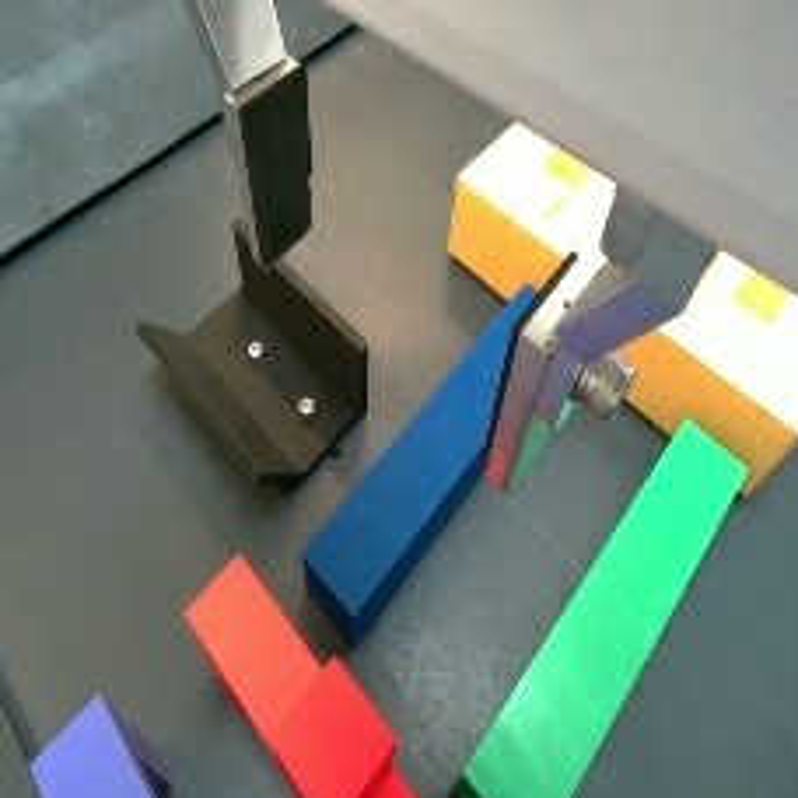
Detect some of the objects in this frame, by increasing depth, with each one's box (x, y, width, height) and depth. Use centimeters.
1. red block: [186, 556, 136, 190], 22.1 cm
2. blue block: [301, 287, 238, 357], 27.3 cm
3. black metal bracket: [136, 224, 232, 262], 36.3 cm

